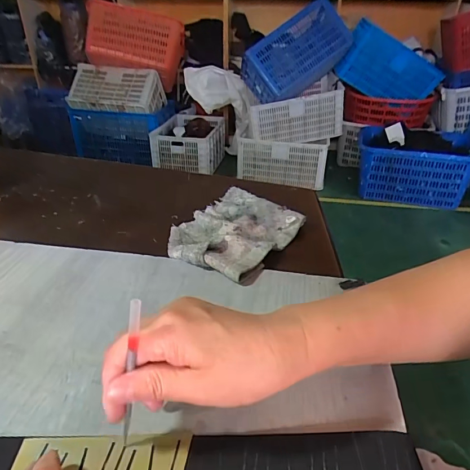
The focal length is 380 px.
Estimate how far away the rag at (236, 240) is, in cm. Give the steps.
Edge pixels: (168, 254), (305, 217)
True span across the line of sight ≈ 19.5 cm
Span in the image = √((305 - 168)² + (254 - 217)²) = 142 px
Distance = focal length · true span / span in the image = 380 · 19.5 / 142 = 52.2 cm
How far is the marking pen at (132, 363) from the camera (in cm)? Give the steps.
Edge pixels: (135, 298), (126, 443)
True span across the line of sight ≈ 9.3 cm
Span in the image = √((135 - 126)² + (443 - 298)²) = 145 px
Distance = focal length · true span / span in the image = 380 · 9.3 / 145 = 24.4 cm
